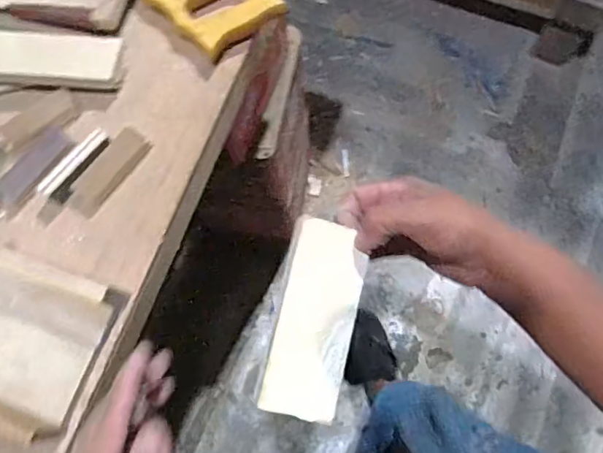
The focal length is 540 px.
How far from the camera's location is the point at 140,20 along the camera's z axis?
0.561 m

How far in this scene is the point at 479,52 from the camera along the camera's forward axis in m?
1.409

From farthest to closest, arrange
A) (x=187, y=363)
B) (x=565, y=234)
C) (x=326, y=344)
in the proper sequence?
(x=565, y=234) > (x=187, y=363) > (x=326, y=344)

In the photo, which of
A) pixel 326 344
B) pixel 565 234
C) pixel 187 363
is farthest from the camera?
pixel 565 234

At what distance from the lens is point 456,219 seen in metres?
0.347

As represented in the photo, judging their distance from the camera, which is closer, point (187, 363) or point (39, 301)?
point (39, 301)

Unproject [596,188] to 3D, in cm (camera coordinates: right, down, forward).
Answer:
(72.8, -9.3, 132.7)

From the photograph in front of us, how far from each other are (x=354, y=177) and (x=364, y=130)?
0.442ft

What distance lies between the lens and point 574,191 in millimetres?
1284

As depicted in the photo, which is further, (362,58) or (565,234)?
(362,58)

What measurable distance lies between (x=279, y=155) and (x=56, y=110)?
42.4 centimetres

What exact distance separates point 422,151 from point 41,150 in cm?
105.1

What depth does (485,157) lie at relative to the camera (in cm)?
134.3

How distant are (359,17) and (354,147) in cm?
38.8

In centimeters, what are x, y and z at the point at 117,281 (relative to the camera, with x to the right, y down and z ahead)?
(-16.4, 4.9, 47.9)

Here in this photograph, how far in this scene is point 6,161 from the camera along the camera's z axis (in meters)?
0.512

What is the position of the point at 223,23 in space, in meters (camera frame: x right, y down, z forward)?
(-0.077, -0.201, 0.531)

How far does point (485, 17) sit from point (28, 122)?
1.279 meters

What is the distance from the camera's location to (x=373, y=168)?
1350 millimetres

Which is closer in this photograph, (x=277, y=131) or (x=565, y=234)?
(x=277, y=131)

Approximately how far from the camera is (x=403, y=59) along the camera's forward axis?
1.420m

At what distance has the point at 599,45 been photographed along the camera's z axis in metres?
1.398

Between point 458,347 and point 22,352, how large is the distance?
971mm
